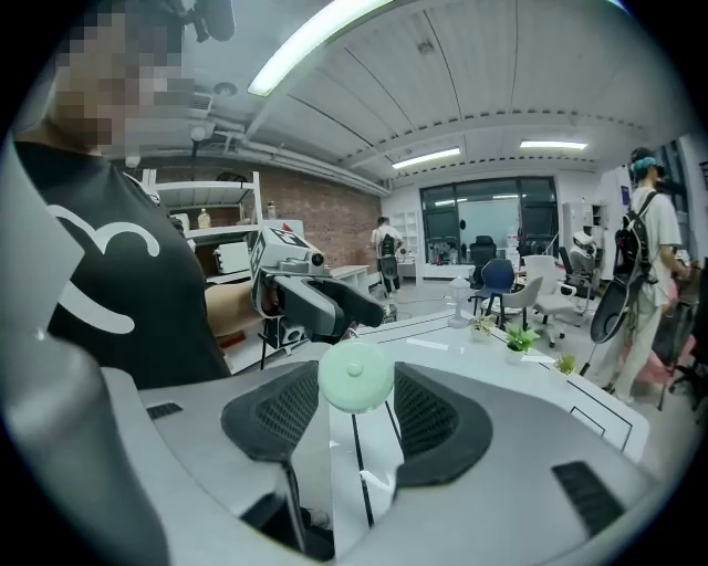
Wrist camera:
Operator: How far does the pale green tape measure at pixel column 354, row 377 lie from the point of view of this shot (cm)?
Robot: 9.4 centimetres
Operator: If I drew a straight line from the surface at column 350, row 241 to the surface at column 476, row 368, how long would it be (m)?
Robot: 3.567 metres
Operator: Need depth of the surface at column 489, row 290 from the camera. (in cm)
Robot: 182.8 centimetres
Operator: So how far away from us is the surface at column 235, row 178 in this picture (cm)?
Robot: 126.0 centimetres
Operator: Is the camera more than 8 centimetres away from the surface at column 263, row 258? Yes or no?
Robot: Yes
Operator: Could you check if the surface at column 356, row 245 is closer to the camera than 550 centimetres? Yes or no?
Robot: Yes
